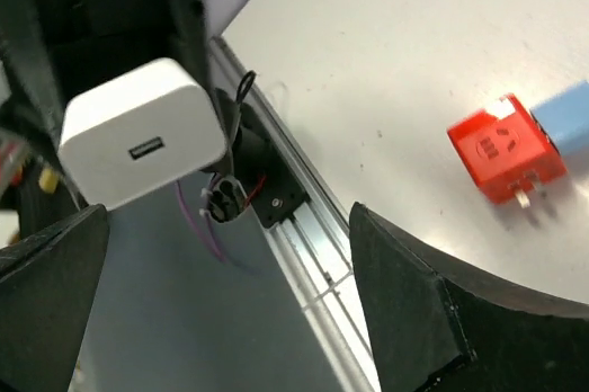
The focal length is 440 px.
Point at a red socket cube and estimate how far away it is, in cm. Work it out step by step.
Pixel: (501, 145)
Opposite edges: (483, 109), (529, 189)
Apparent size = sqrt((529 - 483)^2 + (189 - 109)^2) = 92 px
Physical size ≈ 7.5 cm
Depth = focal length * physical size / apparent size = 440 * 7.5 / 92 = 35.9 cm
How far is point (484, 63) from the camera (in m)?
0.43
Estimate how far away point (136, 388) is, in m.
0.63
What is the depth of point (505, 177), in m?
0.34
